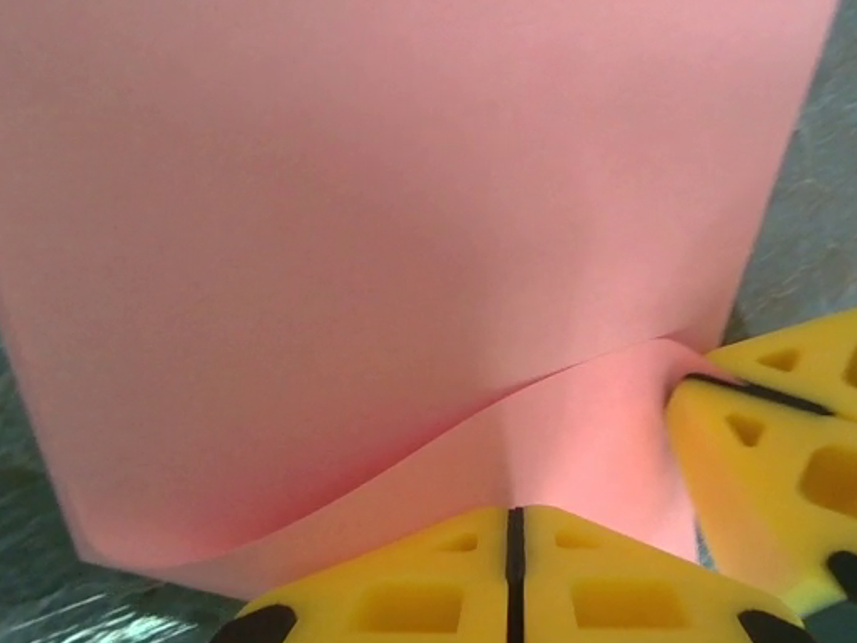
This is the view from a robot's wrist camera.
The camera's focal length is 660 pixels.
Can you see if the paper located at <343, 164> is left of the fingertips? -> Yes.
